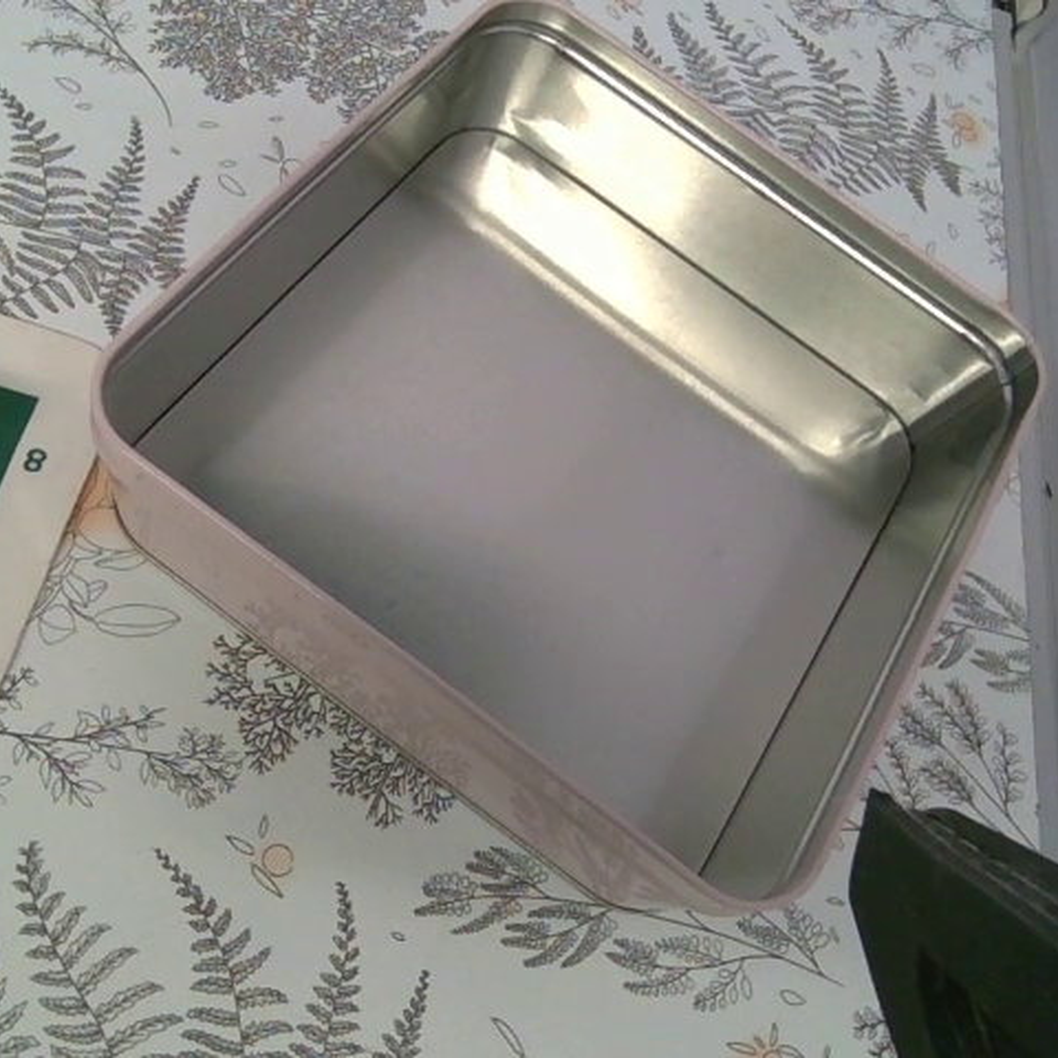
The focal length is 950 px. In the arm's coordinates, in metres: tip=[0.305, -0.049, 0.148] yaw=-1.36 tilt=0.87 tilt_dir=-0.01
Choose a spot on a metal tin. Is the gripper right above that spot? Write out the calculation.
Metal tin: pixel (558, 419)
Spot straight below the gripper: (307, 911)
Gap right in the picture ≈ 0.067 m
Gap up in the picture ≈ 0.135 m
Picture right, in the arm's axes = (cos(yaw), sin(yaw)) = (cos(-1.36), sin(-1.36)) = (0.209, -0.978)
Picture up, in the arm's axes = (-sin(yaw), cos(yaw)) = (0.978, 0.209)
Move = gap right × picture right + gap up × picture up = 0.067 × (0.209, -0.978) + 0.135 × (0.978, 0.209) = (0.146, -0.037) m
Goal = tip + move = (0.305, -0.049) + (0.146, -0.037) = (0.451, -0.086) m
Length of the move = √(0.146² + (-0.037)²) = 0.151 m
Lined up (within 0.02 m)? 0.151 ≥ 0.02, so no
